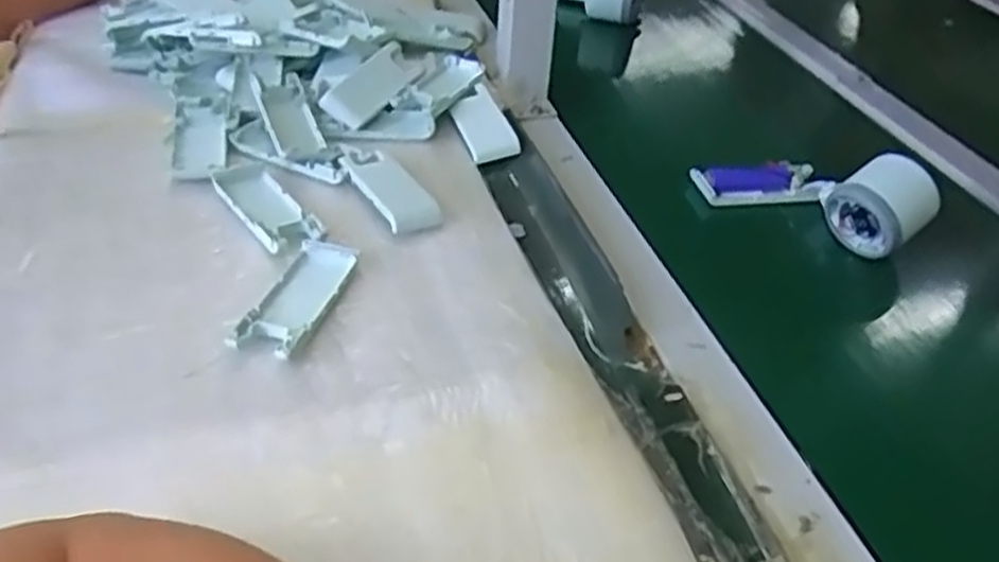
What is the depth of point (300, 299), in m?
0.504
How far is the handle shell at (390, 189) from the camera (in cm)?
60.3
